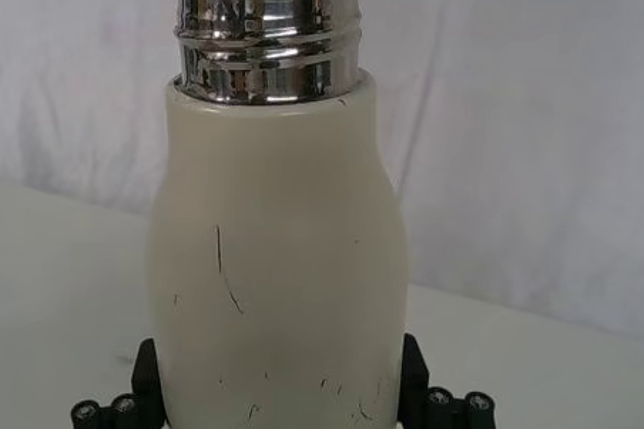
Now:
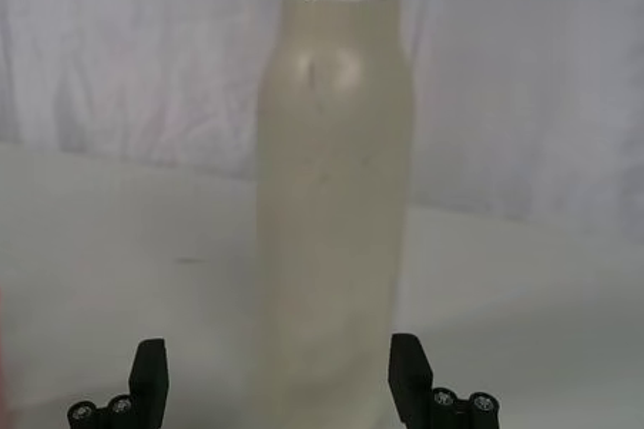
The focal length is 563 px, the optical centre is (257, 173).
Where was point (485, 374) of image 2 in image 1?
out of view
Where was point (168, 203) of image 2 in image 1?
[125, 262]
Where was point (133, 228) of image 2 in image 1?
[75, 299]
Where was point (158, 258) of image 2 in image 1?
[95, 348]
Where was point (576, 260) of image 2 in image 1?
[624, 373]
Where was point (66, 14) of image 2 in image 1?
[29, 25]
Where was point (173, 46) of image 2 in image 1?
[145, 67]
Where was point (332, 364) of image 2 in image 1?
out of view
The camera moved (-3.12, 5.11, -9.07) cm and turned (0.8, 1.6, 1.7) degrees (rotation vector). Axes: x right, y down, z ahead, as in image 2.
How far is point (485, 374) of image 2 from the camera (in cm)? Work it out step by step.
Match in image 1: out of view, so can't triangulate
Estimated depth ≈ 31.4 cm
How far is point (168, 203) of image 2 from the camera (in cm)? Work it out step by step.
Match in image 1: (125, 262)
Lens distortion: small
With the camera's turn undone = (125, 262) rotated by (-0.8, -1.6, -1.7) degrees = (111, 275)
Disparity in y = 275 − 203 = 72 px
Pixels from centre = 275 − 173 = 102 px
Depth = (focal length × move down − pixels from centre × move ahead) ÷ disparity = (563 × 5.11 − 102 × (-9.07)) ÷ 72 = (2876.93 − (-925.14)) ÷ 72 = 3802.07 ÷ 72 = 52.8 cm
